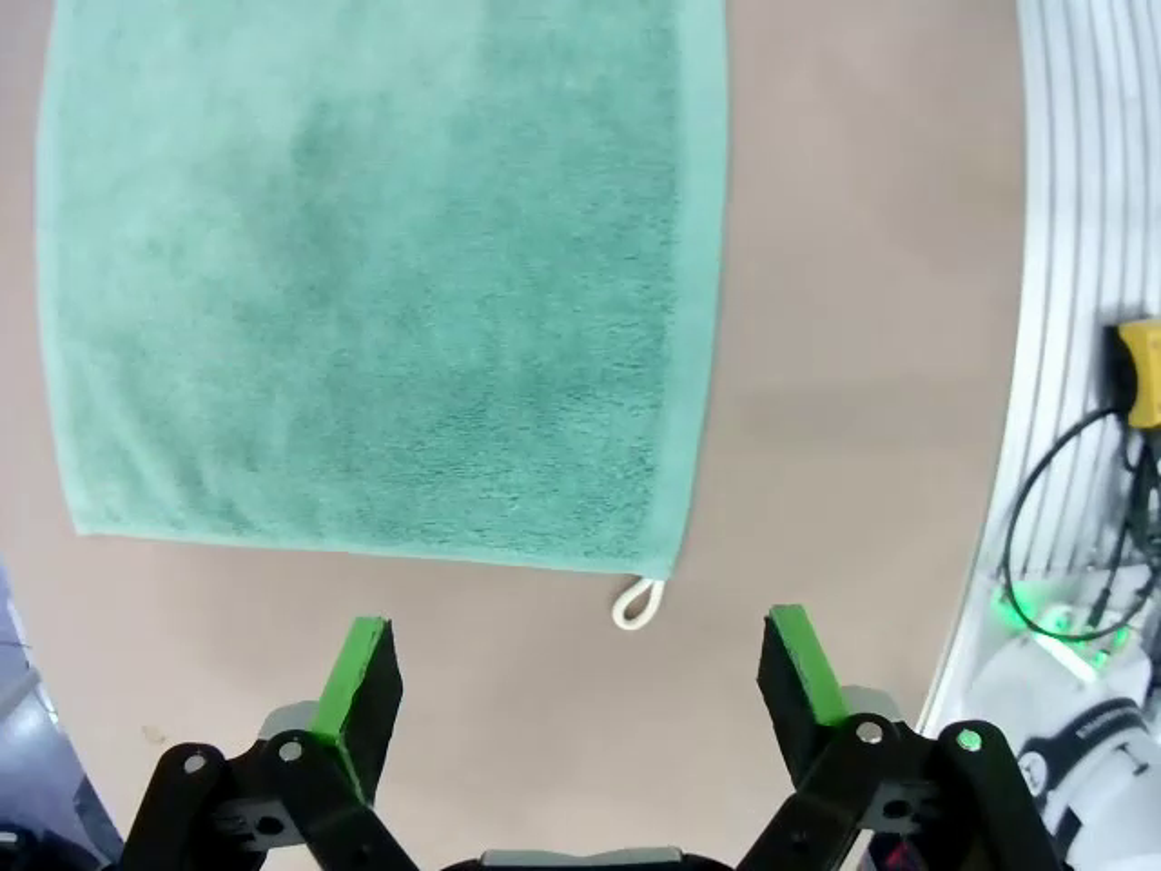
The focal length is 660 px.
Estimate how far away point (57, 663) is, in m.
0.335
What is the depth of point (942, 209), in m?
0.253
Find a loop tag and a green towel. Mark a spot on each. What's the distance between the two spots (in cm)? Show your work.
Loop tag: at (635, 605), depth ≈ 31.1 cm
Green towel: at (383, 273), depth ≈ 26.5 cm
Gap across the image ≈ 18.6 cm
Depth gap = 31.1 − 26.5 = 4.6 cm
Straight-line distance = √(gap across the image² + depth gap²) = √(18.6² + 4.6²) = 19.2 cm
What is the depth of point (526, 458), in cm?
28.9
